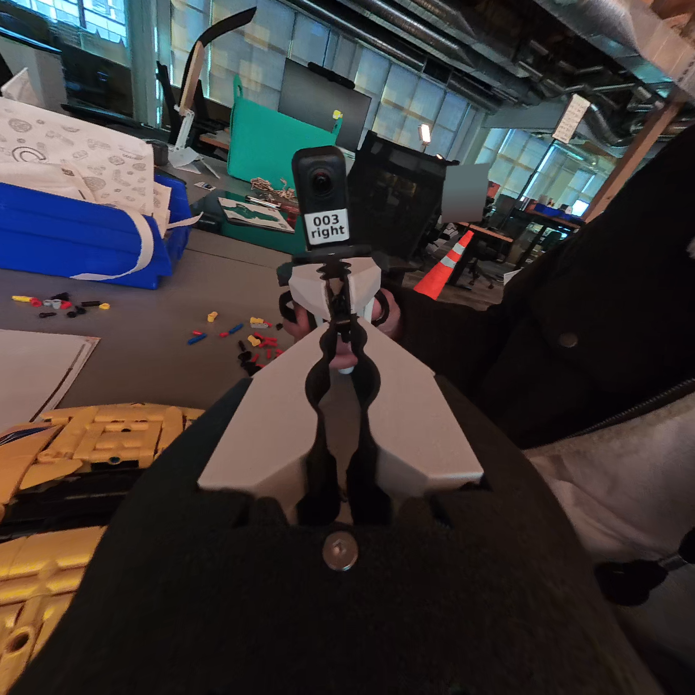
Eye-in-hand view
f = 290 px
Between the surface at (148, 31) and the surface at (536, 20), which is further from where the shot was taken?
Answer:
surface at (148, 31)
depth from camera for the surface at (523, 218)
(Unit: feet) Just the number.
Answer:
13
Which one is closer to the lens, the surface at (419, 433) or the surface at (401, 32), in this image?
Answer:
surface at (419, 433)
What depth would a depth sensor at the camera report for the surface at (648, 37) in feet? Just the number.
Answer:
9
